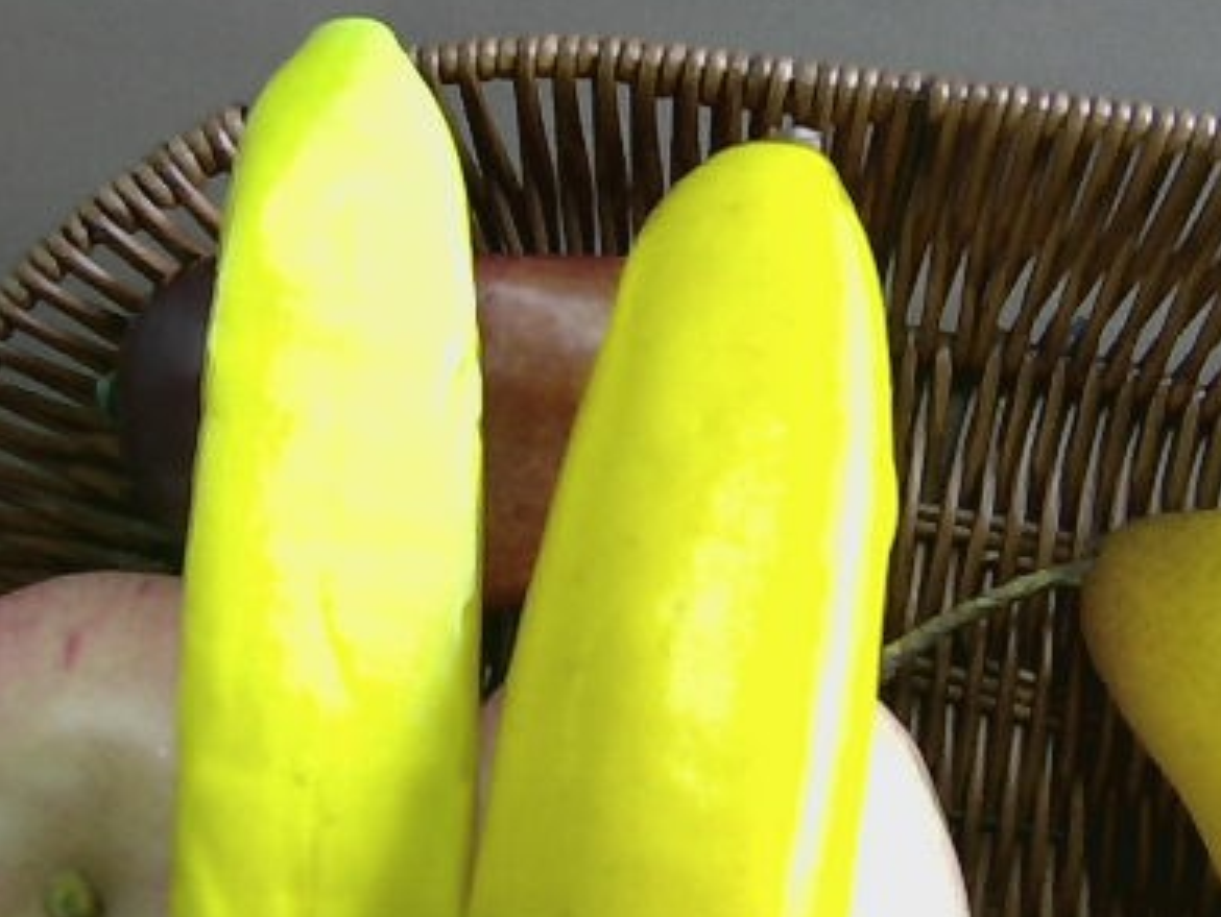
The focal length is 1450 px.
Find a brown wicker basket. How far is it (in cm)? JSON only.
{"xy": [1163, 308], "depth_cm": 24.1}
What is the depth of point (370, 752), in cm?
15.5
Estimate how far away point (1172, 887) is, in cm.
23.5
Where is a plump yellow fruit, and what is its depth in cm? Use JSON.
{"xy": [662, 896], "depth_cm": 14.1}
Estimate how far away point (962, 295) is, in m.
0.245
